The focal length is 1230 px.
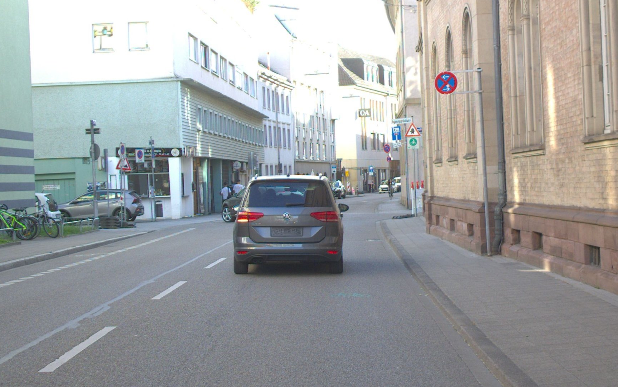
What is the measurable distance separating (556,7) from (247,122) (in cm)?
5974

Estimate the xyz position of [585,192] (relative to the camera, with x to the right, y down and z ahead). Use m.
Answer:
(3.60, -0.01, 15.96)

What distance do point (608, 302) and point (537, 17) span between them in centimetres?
706

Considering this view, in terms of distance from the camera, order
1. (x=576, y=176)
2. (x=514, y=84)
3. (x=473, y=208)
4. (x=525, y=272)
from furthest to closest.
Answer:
(x=473, y=208) → (x=514, y=84) → (x=525, y=272) → (x=576, y=176)

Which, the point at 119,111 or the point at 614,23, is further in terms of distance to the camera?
the point at 119,111

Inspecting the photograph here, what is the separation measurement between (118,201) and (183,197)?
4.36 metres

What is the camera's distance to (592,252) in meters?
15.2

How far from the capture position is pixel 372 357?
10.5 m

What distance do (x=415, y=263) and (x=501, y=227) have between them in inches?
65.1

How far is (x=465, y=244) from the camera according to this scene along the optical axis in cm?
2508

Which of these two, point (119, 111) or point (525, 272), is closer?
point (525, 272)

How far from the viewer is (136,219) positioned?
4685 centimetres

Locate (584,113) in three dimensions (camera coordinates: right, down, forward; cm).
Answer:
(354, -102, 1574)

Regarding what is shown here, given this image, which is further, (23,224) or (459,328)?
(23,224)

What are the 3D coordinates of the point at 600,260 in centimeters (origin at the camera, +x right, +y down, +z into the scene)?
(361, 82, 1519)

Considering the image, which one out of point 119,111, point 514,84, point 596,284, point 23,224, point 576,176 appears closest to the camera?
point 596,284

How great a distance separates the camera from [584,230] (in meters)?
15.7

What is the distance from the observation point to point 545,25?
1898cm

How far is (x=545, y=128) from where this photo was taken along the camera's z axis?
62.5 feet

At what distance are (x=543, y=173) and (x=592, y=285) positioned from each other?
4.18 meters

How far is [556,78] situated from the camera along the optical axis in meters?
17.6

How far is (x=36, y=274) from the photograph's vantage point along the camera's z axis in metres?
22.5

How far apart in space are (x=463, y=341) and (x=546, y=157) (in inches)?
306
